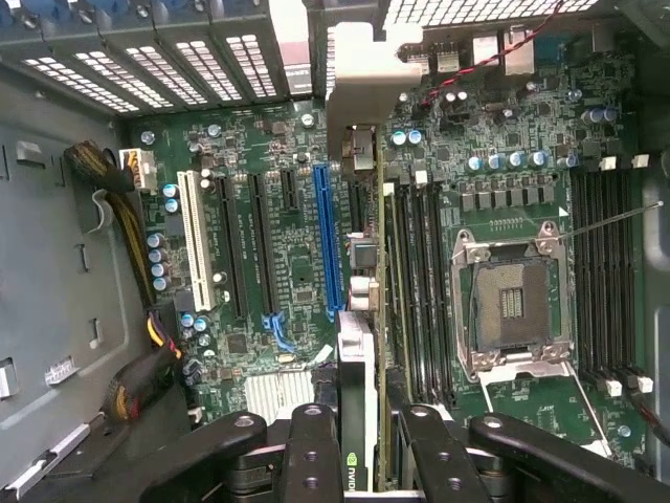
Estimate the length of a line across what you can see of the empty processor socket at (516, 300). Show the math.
True size ≈ 7.7 cm
Edge pixels: (454, 306), (568, 296)
Apparent size = √((568 - 454)² + (306 - 296)²) = 114 px
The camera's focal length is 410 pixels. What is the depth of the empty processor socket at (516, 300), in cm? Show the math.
Depth = focal length · true size / apparent size = 410 · 7.7 / 114 = 27.7 cm
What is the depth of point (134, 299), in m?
0.25
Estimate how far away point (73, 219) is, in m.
0.20
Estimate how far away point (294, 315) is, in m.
0.27
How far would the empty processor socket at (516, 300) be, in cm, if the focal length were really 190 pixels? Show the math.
Depth = focal length · true size / apparent size = 190 · 7.7 / 114 = 12.8 cm
